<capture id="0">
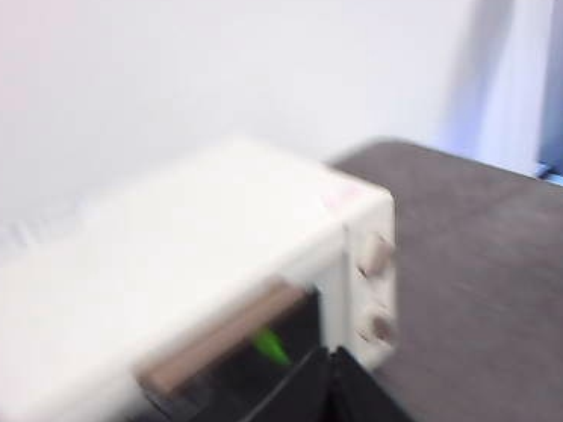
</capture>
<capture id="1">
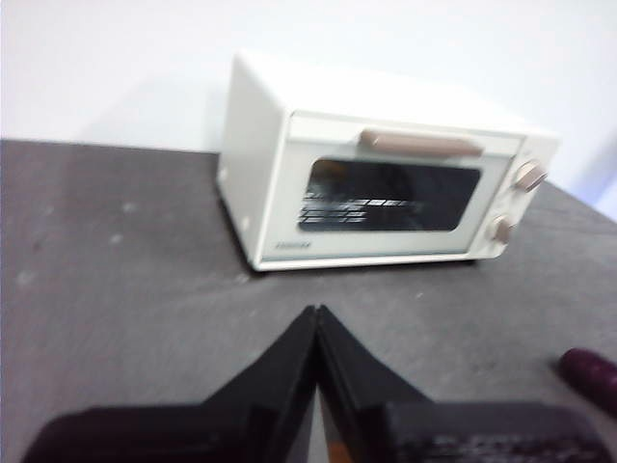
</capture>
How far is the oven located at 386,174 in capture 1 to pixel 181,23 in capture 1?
Looks like 41.2cm.
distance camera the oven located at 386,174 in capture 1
Somewhere near 46.4cm.
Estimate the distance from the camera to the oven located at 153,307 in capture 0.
It's about 48.9cm away.
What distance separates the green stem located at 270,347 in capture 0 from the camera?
Its depth is about 57.4cm.
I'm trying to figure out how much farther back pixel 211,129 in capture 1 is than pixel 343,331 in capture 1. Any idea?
64.8cm behind.
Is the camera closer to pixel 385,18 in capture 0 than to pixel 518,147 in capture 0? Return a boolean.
true
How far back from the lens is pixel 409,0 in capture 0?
About 118.7cm.
